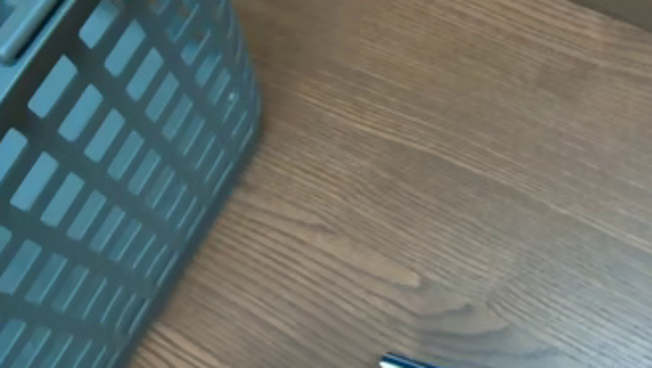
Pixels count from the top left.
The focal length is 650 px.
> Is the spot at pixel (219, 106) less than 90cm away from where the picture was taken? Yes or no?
Yes.
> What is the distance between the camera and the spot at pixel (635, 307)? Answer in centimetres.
Estimated at 41.4cm.
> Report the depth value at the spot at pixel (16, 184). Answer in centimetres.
27.4cm from the camera.
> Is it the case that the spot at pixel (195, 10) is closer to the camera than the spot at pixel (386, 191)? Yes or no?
Yes.
